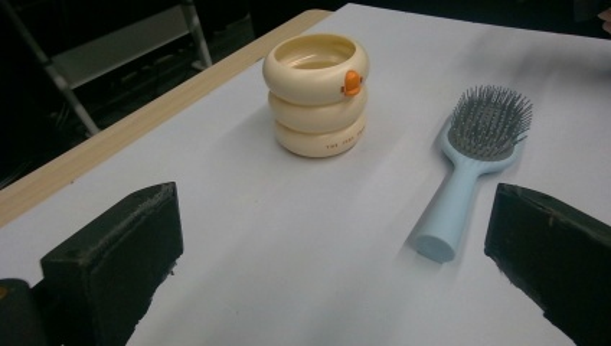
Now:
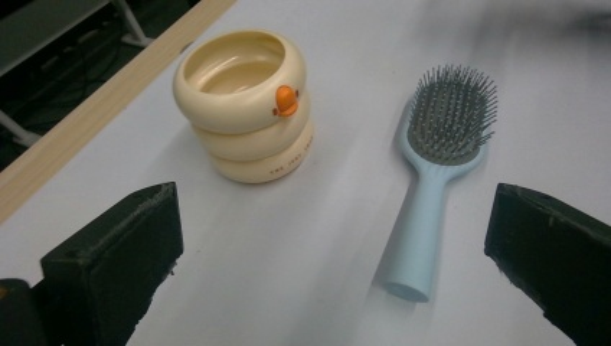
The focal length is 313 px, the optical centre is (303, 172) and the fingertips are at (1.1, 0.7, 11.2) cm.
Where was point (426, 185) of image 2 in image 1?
[461, 175]
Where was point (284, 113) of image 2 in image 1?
[349, 92]
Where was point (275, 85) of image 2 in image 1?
[346, 69]
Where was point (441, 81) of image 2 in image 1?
[483, 95]
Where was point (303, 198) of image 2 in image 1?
[350, 174]
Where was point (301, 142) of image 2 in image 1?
[356, 127]
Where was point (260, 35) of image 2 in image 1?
[337, 39]
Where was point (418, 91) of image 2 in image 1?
[461, 101]
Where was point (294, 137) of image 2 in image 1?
[351, 121]
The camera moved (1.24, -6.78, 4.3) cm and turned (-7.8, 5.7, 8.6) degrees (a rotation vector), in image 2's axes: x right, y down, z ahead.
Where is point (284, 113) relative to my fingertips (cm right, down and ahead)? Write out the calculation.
Same point in image 1: (349, 92)
Lens distortion: small
Corrected for the turn = (349, 92) rotated by (7.8, -5.7, -8.6) degrees = (303, 42)
Shift in y = 42 − 113 = -71 px
Pixels from centre = 42 − 172 = -130 px
Depth = (focal length × move down − pixels from centre × move ahead) ÷ shift = (313 × (-6.78) − (-130) × 4.3) ÷ (-71) = (-2122.14 − (-559)) ÷ (-71) = -1563.14 ÷ (-71) = 22.0 cm
Right of the camera = (x − centre x) × depth ÷ focal length = (284 − 303) × 22.0 ÷ 313 = -1.3 cm
Down from the camera = (y − centre y) × depth ÷ focal length = (113 − 172) × 22.0 ÷ 313 = -4.1 cm
Offset = (right, down, depth) − fingertips = (-1.3, -4.1, 22.0) − (1.1, 0.7, 11.2) = (-2.4, -4.8, 10.8) cm
If I closed now, would that point be between the fingertips? no
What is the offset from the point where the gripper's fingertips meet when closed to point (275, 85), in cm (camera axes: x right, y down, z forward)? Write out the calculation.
Same point in image 1: (346, 69)
Lens distortion: small
Corrected for the turn = (346, 69) rotated by (7.8, -5.7, -8.6) degrees = (296, 17)
Shift in y = 17 − 85 = -68 px
Pixels from centre = 17 − 172 = -155 px
Depth = (focal length × move down − pixels from centre × move ahead) ÷ shift = (313 × (-6.78) − (-155) × 4.3) ÷ (-68) = (-2122.14 − (-666.5)) ÷ (-68) = -1455.64 ÷ (-68) = 21.4 cm
Right of the camera = (x − centre x) × depth ÷ focal length = (275 − 303) × 21.4 ÷ 313 = -1.9 cm
Down from the camera = (y − centre y) × depth ÷ focal length = (85 − 172) × 21.4 ÷ 313 = -5.9 cm
Offset = (right, down, depth) − fingertips = (-1.9, -5.9, 21.4) − (1.1, 0.7, 11.2) = (-3.0, -6.6, 10.2) cm
If I closed now, would that point be between the fingertips? no
